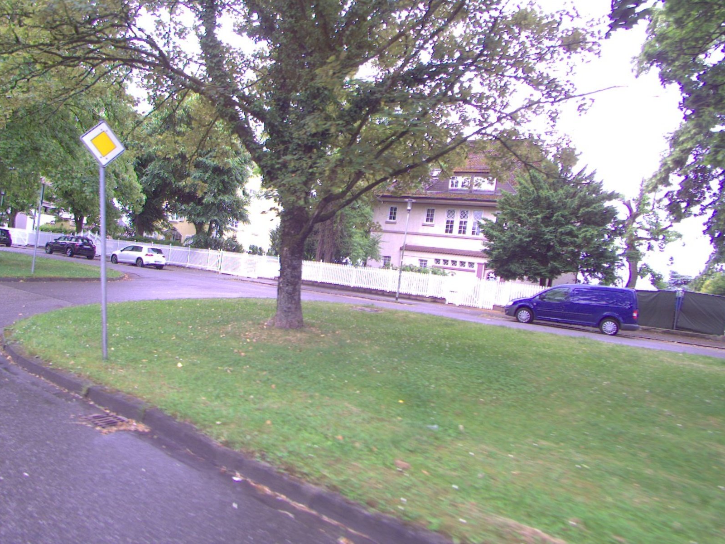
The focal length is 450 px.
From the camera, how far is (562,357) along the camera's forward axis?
9.21 metres

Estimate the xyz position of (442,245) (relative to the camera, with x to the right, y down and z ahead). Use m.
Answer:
(5.75, -1.78, 32.67)

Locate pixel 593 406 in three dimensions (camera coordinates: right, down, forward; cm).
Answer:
(307, 173, 611)

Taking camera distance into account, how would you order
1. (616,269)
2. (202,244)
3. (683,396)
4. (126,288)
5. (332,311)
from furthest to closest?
(202,244) > (616,269) > (126,288) > (332,311) > (683,396)

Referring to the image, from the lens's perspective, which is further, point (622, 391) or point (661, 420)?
point (622, 391)

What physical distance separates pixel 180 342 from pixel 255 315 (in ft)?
11.9

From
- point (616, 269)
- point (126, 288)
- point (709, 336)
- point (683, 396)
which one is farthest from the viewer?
point (616, 269)

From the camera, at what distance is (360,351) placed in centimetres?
795

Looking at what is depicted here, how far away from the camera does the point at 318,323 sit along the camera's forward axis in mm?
10682

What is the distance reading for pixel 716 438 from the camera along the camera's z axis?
17.1 ft

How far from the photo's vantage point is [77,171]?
49.3 ft

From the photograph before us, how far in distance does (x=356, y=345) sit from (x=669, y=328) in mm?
18836

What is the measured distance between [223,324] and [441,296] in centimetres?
1841

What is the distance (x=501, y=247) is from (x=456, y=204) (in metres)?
9.16

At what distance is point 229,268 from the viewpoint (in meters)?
32.3

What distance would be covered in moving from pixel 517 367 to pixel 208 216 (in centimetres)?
2971

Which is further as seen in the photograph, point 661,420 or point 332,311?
point 332,311

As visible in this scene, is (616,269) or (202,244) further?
(202,244)

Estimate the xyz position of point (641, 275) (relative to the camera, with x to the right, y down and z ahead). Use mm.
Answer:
(22946, 294, 38346)

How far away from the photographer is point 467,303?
25.3 m

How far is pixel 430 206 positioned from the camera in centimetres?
3331

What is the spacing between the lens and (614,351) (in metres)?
10.5

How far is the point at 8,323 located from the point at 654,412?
1030 cm
